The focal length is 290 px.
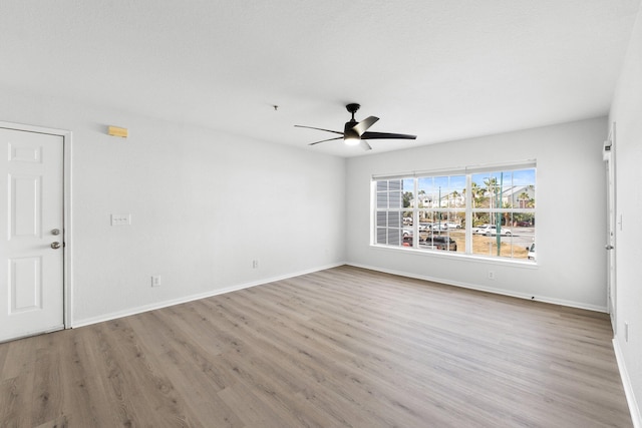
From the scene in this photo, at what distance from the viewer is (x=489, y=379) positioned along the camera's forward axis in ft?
7.34

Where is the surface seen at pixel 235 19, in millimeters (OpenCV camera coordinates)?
(-547, -1241, 1833)

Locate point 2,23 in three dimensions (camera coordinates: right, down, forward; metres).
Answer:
(-2.07, -1.24, 1.87)

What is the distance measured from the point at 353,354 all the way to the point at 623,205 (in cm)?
251

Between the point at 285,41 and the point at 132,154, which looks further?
the point at 132,154

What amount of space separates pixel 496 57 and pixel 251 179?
3.70 m

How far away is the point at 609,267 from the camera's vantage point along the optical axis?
3.52 metres

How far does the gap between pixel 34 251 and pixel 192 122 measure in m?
2.29

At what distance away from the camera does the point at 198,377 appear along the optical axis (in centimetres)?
227

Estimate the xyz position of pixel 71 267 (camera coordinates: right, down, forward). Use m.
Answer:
(-2.79, 0.59, 3.21)

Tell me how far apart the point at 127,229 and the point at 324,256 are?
12.0 ft

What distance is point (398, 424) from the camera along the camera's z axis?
5.82 ft

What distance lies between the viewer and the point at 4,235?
2.86 meters

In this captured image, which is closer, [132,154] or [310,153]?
[132,154]

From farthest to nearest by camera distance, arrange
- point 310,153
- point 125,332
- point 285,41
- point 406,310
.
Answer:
1. point 310,153
2. point 406,310
3. point 125,332
4. point 285,41

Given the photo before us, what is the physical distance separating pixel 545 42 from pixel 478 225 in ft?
10.9

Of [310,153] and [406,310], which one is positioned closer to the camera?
[406,310]

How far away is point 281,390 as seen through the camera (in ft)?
6.92

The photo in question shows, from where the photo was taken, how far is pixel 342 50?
2180 millimetres

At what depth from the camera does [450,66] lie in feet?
7.91

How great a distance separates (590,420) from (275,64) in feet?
10.9

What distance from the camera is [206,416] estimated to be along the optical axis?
1851 mm

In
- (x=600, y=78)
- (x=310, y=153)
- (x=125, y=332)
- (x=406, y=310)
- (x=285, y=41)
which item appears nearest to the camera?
(x=285, y=41)
